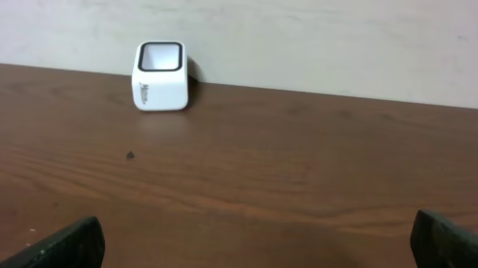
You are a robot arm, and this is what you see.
Looking at the image, how far left or right of the fingertips is the scanner at (162,75)? Measure in millimeters. Positive means left.
142
how far ahead along the gripper direction is the scanner at (162,75)
Measure in millimeters.
391
